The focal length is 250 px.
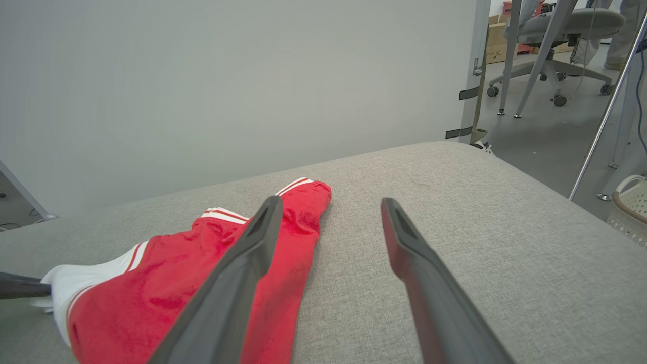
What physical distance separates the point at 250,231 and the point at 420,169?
324 mm

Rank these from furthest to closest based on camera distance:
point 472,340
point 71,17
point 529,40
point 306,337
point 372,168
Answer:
1. point 529,40
2. point 71,17
3. point 372,168
4. point 306,337
5. point 472,340

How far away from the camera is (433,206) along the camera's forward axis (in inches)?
11.20

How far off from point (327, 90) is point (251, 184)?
0.927ft

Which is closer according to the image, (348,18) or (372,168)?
(372,168)

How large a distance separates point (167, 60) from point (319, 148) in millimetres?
376

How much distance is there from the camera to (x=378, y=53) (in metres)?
0.515

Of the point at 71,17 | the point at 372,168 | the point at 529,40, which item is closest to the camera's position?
the point at 372,168

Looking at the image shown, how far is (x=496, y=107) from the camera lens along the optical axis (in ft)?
5.328

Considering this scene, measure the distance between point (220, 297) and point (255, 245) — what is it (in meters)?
0.020

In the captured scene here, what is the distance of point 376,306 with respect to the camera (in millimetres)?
193

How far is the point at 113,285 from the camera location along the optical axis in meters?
0.207

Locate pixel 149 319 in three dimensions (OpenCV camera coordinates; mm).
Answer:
(-135, 109, 189)

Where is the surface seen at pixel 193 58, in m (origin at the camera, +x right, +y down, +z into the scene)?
(-0.267, -0.253, 0.506)

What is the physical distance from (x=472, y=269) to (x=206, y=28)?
58.3 cm

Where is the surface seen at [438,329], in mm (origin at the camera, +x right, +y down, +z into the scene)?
(29, 37, 60)

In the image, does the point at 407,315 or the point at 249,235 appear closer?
the point at 249,235

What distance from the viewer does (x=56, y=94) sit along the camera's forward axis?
20.79 inches

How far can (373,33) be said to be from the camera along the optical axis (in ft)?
1.621

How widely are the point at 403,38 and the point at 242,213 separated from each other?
0.464m

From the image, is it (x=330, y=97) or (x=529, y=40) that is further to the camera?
(x=529, y=40)

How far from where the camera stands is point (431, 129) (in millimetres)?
612

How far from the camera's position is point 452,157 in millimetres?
384
